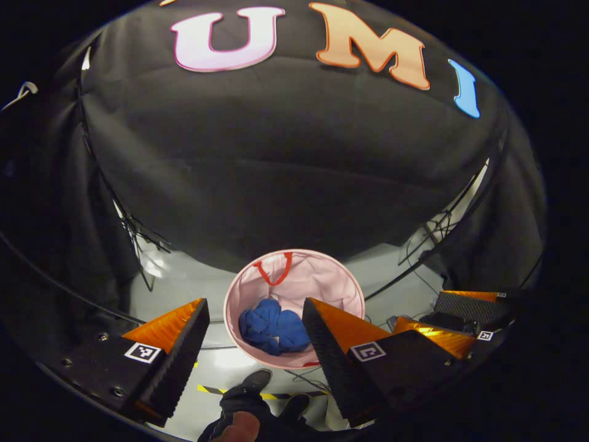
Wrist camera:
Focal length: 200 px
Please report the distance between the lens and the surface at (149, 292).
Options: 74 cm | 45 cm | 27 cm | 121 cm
74 cm
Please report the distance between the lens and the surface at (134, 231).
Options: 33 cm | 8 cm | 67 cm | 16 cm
67 cm
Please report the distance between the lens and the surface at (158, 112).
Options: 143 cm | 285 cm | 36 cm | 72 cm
36 cm
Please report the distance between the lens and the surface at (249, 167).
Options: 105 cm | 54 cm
54 cm
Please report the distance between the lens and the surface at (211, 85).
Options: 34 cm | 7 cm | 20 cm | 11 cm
34 cm
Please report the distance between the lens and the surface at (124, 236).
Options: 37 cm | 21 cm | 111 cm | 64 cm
64 cm
